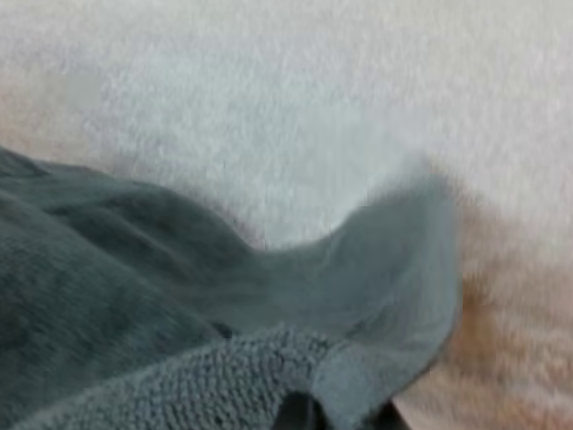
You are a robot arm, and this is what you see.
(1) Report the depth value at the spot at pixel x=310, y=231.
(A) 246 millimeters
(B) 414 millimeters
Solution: B
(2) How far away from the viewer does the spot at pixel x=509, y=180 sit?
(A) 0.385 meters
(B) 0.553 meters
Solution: A
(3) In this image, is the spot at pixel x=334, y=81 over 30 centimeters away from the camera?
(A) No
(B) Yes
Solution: B
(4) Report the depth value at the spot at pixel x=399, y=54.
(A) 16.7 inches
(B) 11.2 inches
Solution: A
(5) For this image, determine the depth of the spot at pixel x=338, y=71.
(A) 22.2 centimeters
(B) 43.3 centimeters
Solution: B
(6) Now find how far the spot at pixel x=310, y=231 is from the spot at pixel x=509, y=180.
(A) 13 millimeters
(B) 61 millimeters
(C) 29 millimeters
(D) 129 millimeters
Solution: D
